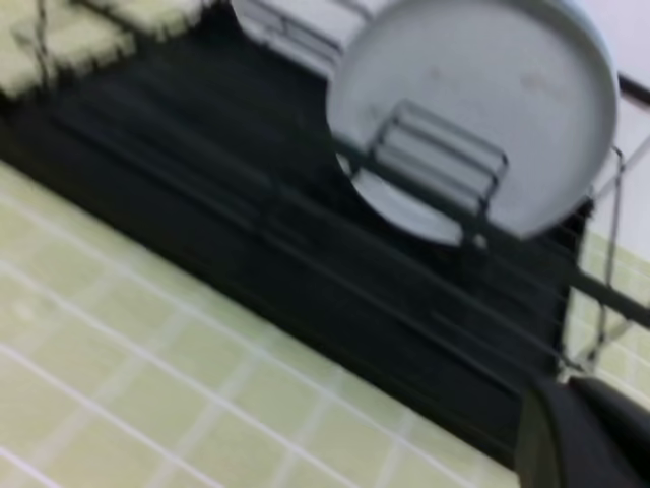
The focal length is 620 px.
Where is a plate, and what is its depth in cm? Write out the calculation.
Location: (495, 78)
Endpoints: (369, 24), (606, 153)
Size in the image = √((606 − 369)² + (153 − 24)²) = 270 px
Real size ≈ 18.6 cm
Depth = focal length × real size / size in the image = 620 × 18.6 / 270 = 42.7 cm
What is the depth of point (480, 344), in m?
0.425
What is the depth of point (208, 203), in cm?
42.9
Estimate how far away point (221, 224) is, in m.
0.419
